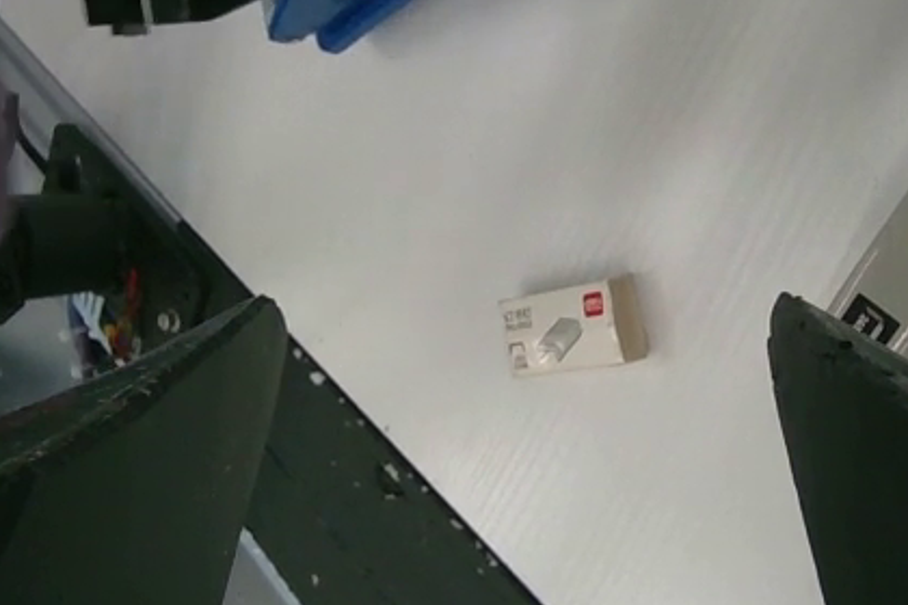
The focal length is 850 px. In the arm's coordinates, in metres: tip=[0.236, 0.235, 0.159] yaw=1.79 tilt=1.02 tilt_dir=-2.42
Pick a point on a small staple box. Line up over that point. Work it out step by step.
Small staple box: at (586, 325)
Where the gripper would land: (815, 257)
Gap right in the image ~ -0.077 m
Gap up in the image ~ -0.028 m
Image right, in the arm's axes = (cos(yaw), sin(yaw)) = (cos(1.79), sin(1.79)) = (-0.217, 0.976)
Image up, in the arm's axes = (-sin(yaw), cos(yaw)) = (-0.976, -0.217)
Move = gap right * image right + gap up * image up = -0.077 * (-0.217, 0.976) + (-0.028) * (-0.976, -0.217) = (0.044, -0.069) m
Goal = tip + move = (0.236, 0.235) + (0.044, -0.069) = (0.280, 0.166) m
Distance to move = sqrt(0.044**2 + (-0.069)**2) = 0.082 m
Lined up before the move (within 0.02 m)? 0.082 >= 0.02, so no
